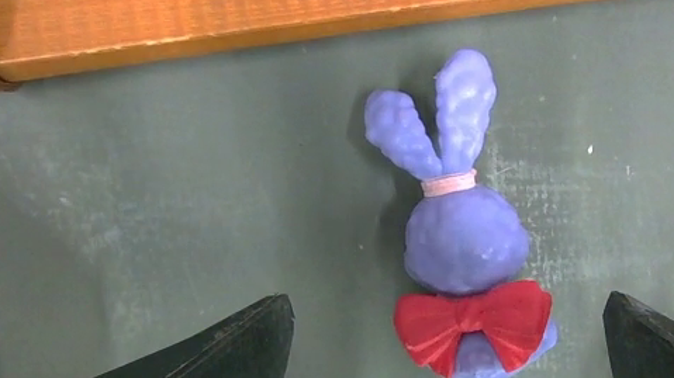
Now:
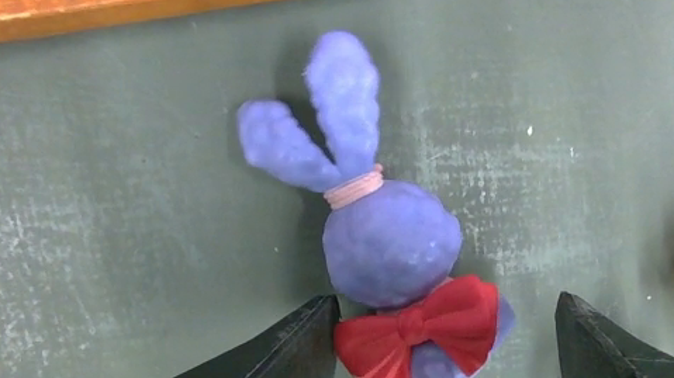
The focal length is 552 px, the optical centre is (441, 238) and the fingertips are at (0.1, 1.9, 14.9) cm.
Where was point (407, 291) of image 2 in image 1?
[474, 282]
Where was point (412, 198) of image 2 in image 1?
[493, 201]
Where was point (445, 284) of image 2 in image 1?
[508, 283]
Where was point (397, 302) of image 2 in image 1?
[462, 291]
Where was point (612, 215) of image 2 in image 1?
[664, 231]
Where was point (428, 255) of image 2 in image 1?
[500, 253]
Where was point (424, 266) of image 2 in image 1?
[494, 263]
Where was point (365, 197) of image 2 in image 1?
[456, 192]
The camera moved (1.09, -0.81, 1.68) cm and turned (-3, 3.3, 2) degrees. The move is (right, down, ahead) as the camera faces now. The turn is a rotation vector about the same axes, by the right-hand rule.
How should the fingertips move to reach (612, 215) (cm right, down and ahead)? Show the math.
Same point in image 1: (664, 231)
Lens distortion: small
With the camera's turn undone = (664, 231) rotated by (3, -3.3, -2) degrees = (627, 195)
Shift in y = 195 - 215 = -20 px
Pixels from centre = 195 - 238 = -43 px
Depth = (focal length * move down - pixels from centre * move ahead) / shift = (552 * (-0.81) - (-43) * 1.68) / (-20) = (-447.12 - (-72.24)) / (-20) = -374.88 / (-20) = 18.7 cm
Right of the camera = (x - centre x) * depth / focal length = (612 - 441) * 18.7 / 552 = 5.8 cm
Down from the camera = (y - centre y) * depth / focal length = (215 - 238) * 18.7 / 552 = -0.8 cm
From the fingertips = (right, down, depth) - fingertips = (5.8, -0.8, 18.7) - (0.1, 1.9, 14.9) = (5.7, -2.7, 3.8) cm
Between the fingers? no
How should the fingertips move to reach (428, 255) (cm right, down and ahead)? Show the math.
Same point in image 1: (500, 253)
Lens distortion: small
With the camera's turn undone = (500, 253) rotated by (3, -3.3, -2) degrees = (468, 223)
Shift in x = 468 - 428 = 40 px
Pixels from centre = 468 - 441 = 27 px
Depth = (focal length * move right - pixels from centre * move ahead) / shift = (552 * 1.09 - 27 * 1.68) / 40 = (601.68 - 45.36) / 40 = 556.32 / 40 = 13.9 cm
Right of the camera = (x - centre x) * depth / focal length = (428 - 441) * 13.9 / 552 = -0.3 cm
Down from the camera = (y - centre y) * depth / focal length = (255 - 238) * 13.9 / 552 = 0.4 cm
From the fingertips = (right, down, depth) - fingertips = (-0.3, 0.4, 13.9) - (0.1, 1.9, 14.9) = (-0.4, -1.5, -1.0) cm
Between the fingers? maybe
